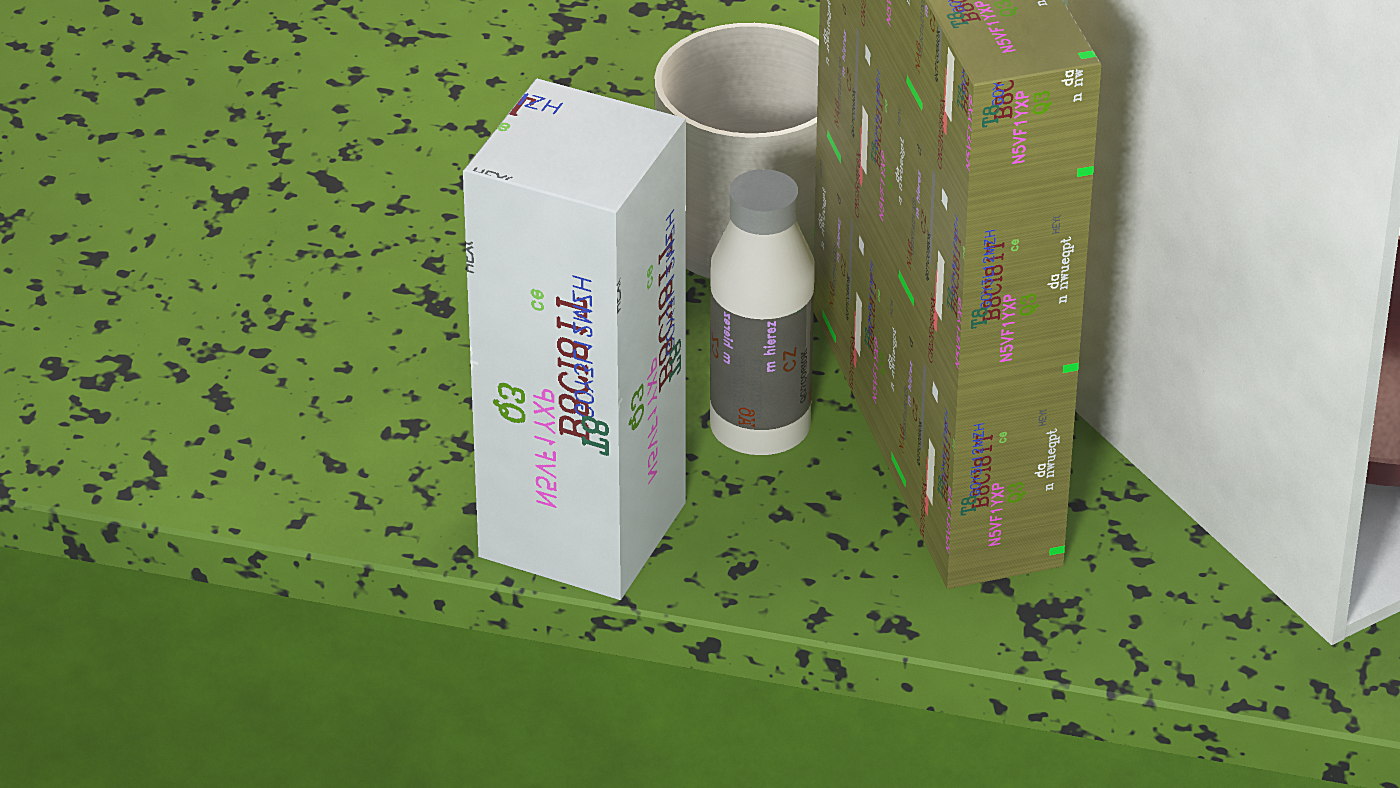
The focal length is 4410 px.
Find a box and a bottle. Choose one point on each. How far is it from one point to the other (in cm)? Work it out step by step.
Box: at (959, 259), depth ~ 180.8 cm
Bottle: at (761, 319), depth ~ 193.6 cm
Gap across the image ~ 8.3 cm
Depth gap = 193.6 - 180.8 = 12.8 cm
Straight-line distance = sqrt(gap across the image**2 + depth gap**2) = sqrt(8.3**2 + 12.8**2) = 15.3 cm
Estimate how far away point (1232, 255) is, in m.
1.850
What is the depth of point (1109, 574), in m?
1.928
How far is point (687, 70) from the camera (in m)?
2.092
